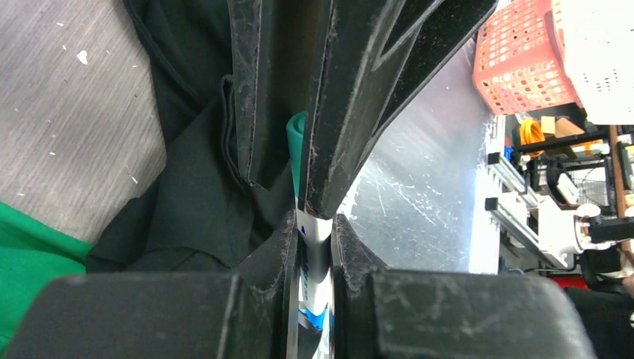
From the lens, the surface at x=517, y=48 is about 65 cm away.
Along the camera's viewing axis, the surface at x=465, y=197 is 64 cm out.
Ranking the surface at x=122, y=143 and the surface at x=45, y=232 by depth, the farther comes out as the surface at x=122, y=143.
The distance from the camera to the surface at x=512, y=167 is 76 cm.
The surface at x=94, y=75 is at a depth of 26 cm.
